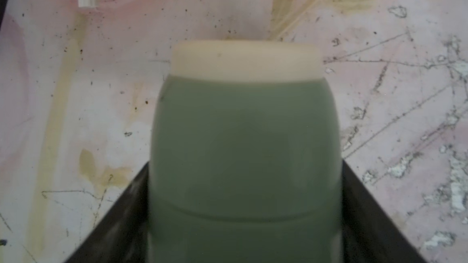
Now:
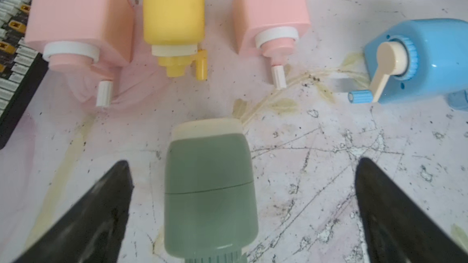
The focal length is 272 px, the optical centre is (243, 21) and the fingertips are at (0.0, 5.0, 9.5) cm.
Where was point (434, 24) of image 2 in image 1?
out of view
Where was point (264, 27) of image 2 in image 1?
out of view
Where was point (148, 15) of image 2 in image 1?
out of view
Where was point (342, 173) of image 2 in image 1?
[435, 96]
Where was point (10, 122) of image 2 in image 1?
out of view
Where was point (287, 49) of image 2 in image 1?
out of view
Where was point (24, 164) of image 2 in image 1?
[20, 74]
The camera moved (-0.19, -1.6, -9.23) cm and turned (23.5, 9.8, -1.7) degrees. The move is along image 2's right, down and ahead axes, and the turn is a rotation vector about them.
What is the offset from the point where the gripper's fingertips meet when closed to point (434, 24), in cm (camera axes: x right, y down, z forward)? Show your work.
Same point in image 1: out of view, so can't triangulate
Depth: about 21.5 cm
Right of the camera = (x - centre x) * depth / focal length = (434 - 243) * 21.5 / 272 = 15.1 cm
Down from the camera = (y - centre y) * depth / focal length = (24 - 21) * 21.5 / 272 = 0.2 cm
Offset = (right, down, depth) - fingertips = (15.1, 0.2, 21.5) - (0.0, 5.0, 9.5) = (15.1, -4.8, 12.0) cm
Would closing now pinch that exact spot? no
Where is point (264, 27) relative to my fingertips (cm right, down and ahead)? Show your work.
Same point in image 1: out of view, so can't triangulate
Depth: about 20.5 cm
Right of the camera = (x - centre x) * depth / focal length = (264 - 243) * 20.5 / 272 = 1.6 cm
Down from the camera = (y - centre y) * depth / focal length = (27 - 21) * 20.5 / 272 = 0.5 cm
Offset = (right, down, depth) - fingertips = (1.6, 0.5, 20.5) - (0.0, 5.0, 9.5) = (1.6, -4.5, 11.0) cm
Would closing now pinch that exact spot? no
